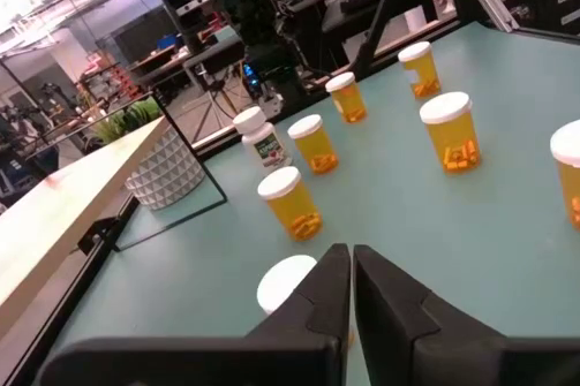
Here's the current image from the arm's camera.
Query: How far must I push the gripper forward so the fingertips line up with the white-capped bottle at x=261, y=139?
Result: 351 mm
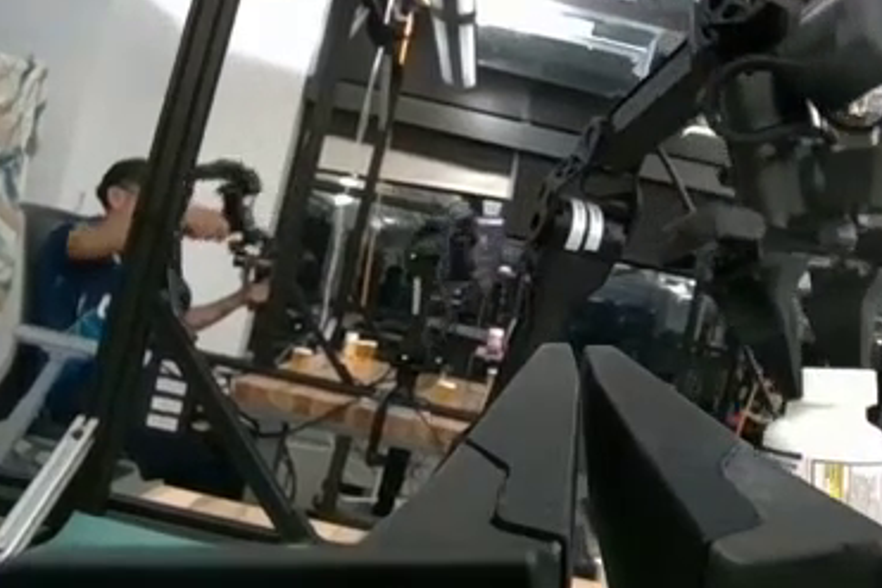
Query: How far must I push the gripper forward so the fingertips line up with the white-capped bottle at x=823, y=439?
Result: 271 mm
